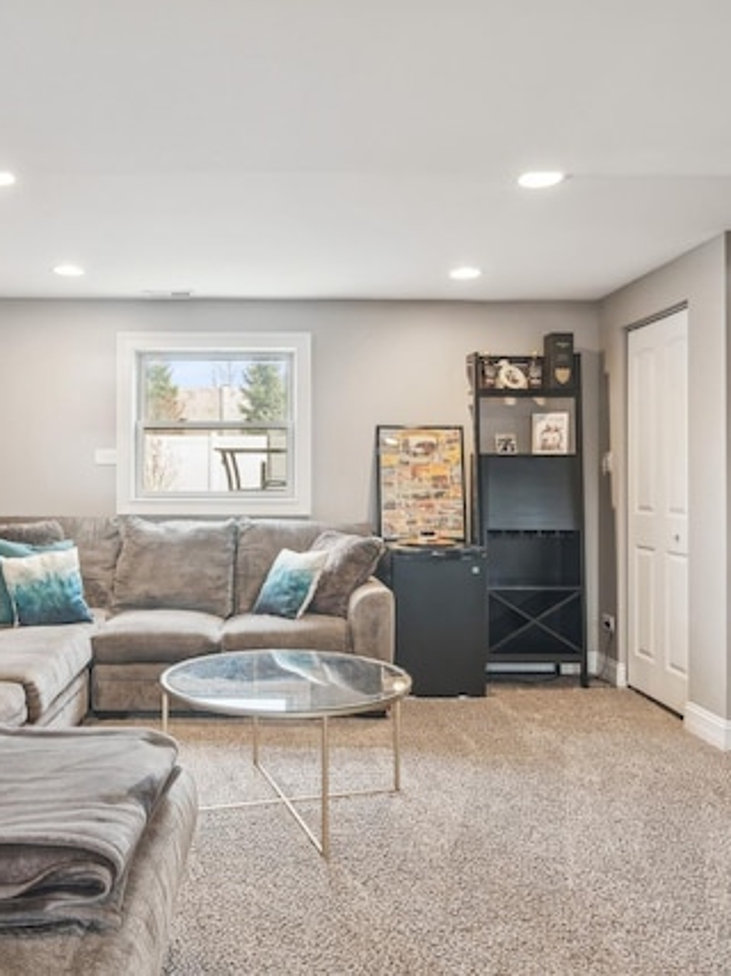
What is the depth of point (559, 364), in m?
4.69
